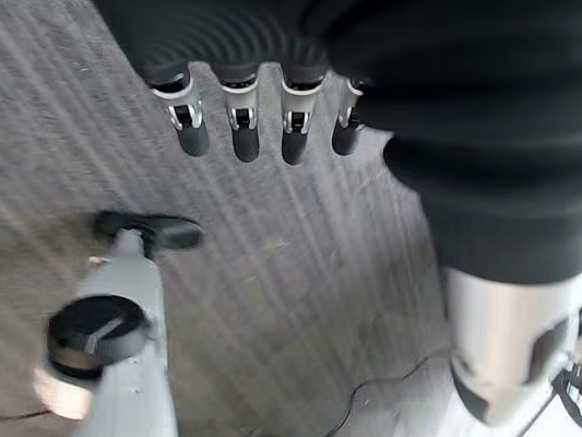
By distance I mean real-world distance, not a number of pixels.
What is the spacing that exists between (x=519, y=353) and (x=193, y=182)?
26.41 inches

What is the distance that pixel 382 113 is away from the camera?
6.9cm

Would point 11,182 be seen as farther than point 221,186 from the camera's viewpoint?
No

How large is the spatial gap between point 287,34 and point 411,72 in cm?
2.8

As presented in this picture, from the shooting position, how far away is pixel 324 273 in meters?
1.028

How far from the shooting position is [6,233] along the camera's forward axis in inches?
22.37

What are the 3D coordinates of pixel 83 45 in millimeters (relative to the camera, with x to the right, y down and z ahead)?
(-312, -261, 519)

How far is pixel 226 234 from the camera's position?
784 millimetres

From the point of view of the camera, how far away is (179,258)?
744mm

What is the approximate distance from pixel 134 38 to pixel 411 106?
6.4cm

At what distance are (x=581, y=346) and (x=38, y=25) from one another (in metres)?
1.482

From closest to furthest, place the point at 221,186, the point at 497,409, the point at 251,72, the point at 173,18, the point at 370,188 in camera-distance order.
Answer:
1. the point at 173,18
2. the point at 497,409
3. the point at 251,72
4. the point at 221,186
5. the point at 370,188

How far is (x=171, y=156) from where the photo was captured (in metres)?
0.651

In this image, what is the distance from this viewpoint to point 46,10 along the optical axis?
0.483 meters

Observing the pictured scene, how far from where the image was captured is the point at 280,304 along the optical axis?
0.973 m

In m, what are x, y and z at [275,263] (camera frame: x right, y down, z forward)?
(-0.041, 0.121, 0.901)

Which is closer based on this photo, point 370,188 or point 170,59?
point 170,59
